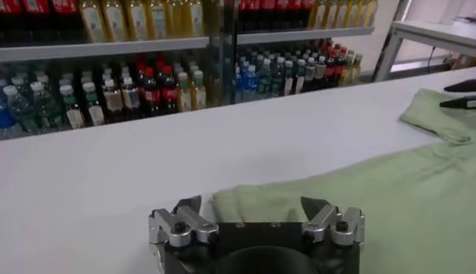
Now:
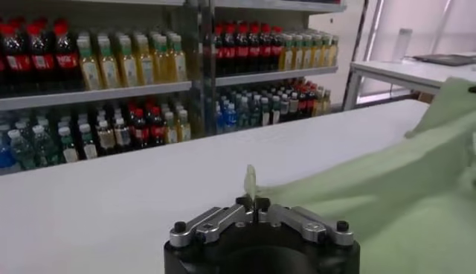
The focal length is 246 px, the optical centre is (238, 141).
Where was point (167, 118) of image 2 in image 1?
[180, 80]
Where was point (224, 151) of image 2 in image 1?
[265, 124]
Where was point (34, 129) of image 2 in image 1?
[32, 86]
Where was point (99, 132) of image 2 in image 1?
[105, 93]
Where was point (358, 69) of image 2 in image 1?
[400, 30]
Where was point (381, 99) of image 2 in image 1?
[410, 69]
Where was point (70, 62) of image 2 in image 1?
[67, 7]
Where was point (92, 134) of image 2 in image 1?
[97, 94]
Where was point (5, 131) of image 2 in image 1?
[1, 87]
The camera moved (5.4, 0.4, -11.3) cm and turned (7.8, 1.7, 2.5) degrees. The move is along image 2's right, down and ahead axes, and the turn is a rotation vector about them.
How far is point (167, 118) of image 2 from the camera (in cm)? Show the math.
Match in image 1: (180, 80)
Lens distortion: small
Without the rotation = (180, 80) rotated by (-7.8, -1.7, -2.5) degrees = (172, 117)
Shift in x = 172 - 167 = 5 px, too small to triangulate
Estimated depth: about 117.5 cm
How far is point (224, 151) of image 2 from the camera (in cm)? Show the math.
Match in image 1: (265, 124)
Lens distortion: small
Without the rotation = (265, 124) rotated by (-7.8, -1.7, -2.5) degrees = (258, 157)
Shift in x = 258 - 224 = 34 px
Pixels from centre = 258 - 238 = 20 px
Depth = (focal length * move right - pixels from centre * move ahead) / shift = (246 * 5.4 - 20 * (-11.3)) / 34 = (1328.4 - (-226)) / 34 = 1554.4 / 34 = 45.7 cm
